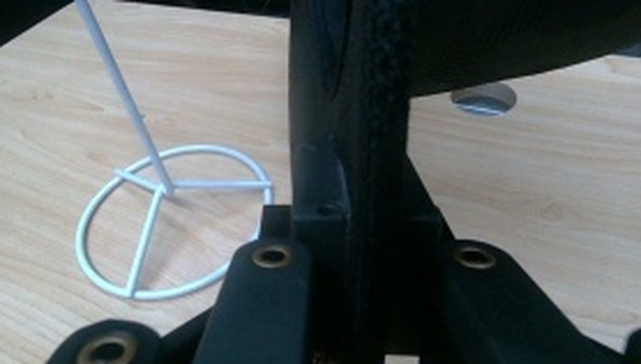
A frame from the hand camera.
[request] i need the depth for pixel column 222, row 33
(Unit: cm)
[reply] Maybe 53.4 centimeters.
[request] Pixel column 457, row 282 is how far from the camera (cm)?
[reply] Depth: 7.1 centimeters.
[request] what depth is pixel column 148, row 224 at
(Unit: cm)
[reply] I'd say 31.3 centimeters.
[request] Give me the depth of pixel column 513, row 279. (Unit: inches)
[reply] The camera is 2.8 inches from pixel column 513, row 279.
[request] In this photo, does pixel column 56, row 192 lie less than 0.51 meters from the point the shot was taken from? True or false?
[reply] true
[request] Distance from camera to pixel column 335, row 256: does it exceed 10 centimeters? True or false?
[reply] false
